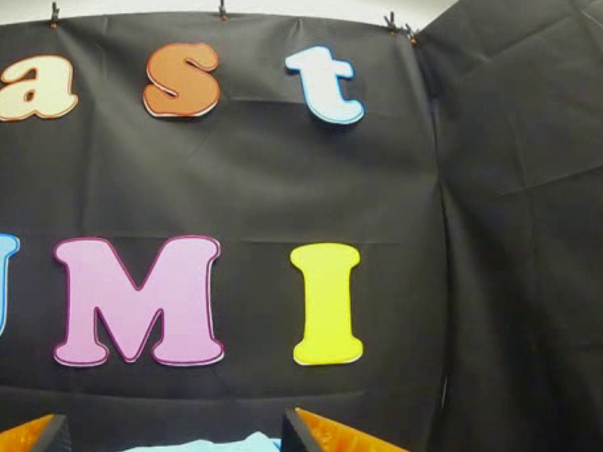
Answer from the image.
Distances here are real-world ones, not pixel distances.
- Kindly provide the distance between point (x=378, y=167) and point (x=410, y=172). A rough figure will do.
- 10 cm
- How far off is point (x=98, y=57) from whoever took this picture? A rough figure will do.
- 100 cm
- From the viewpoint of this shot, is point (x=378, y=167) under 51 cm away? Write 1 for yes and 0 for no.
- 0
